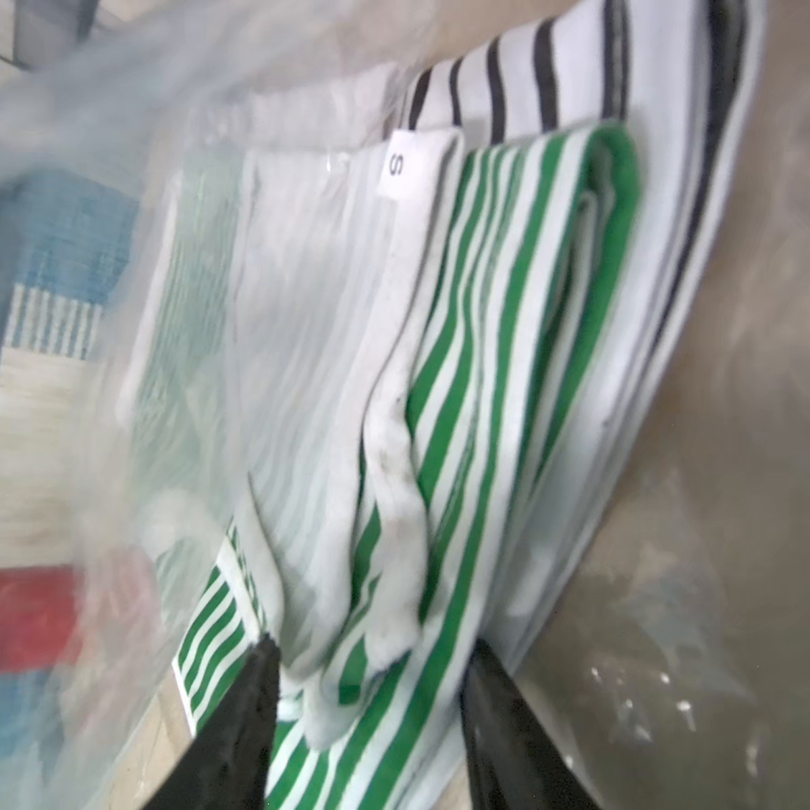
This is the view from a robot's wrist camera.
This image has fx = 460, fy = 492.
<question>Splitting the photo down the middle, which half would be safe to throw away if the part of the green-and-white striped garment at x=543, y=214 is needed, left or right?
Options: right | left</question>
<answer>left</answer>
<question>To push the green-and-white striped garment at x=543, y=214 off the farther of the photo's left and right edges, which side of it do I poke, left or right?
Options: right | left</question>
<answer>right</answer>
